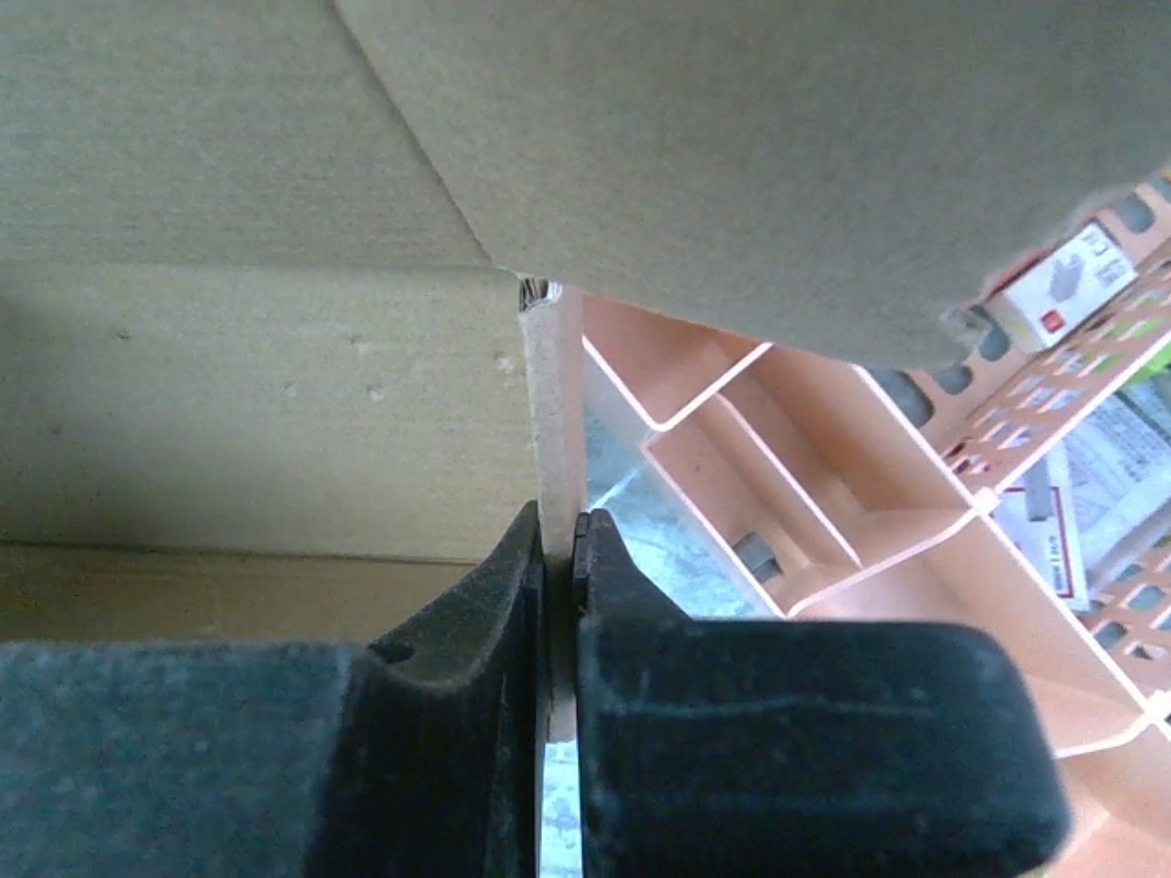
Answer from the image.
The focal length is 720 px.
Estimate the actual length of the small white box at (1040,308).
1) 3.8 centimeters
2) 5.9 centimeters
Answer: 2)
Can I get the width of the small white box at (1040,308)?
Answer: 3.0 centimeters
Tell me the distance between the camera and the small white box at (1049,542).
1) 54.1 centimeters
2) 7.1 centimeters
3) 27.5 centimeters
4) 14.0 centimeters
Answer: 3)
